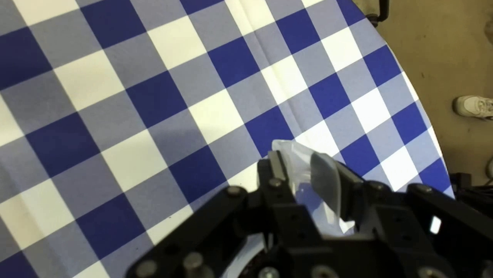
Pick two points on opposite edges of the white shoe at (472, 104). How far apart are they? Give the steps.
Actual size: about 11.6 cm
Opposite edges: (471, 117), (474, 95)
Size in pixels = sqrt((474 - 471)^2 + (117 - 95)^2) = 22 px
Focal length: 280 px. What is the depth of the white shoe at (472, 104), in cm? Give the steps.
Distance from the camera = focal length * actual size / size in pixels = 280 * 11.6 / 22 = 147.6 cm
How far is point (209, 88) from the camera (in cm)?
29.0
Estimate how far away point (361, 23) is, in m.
0.355
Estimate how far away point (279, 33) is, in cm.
32.0
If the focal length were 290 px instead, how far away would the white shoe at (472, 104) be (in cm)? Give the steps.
Distance from the camera = focal length * actual size / size in pixels = 290 * 11.6 / 22 = 152.9 cm
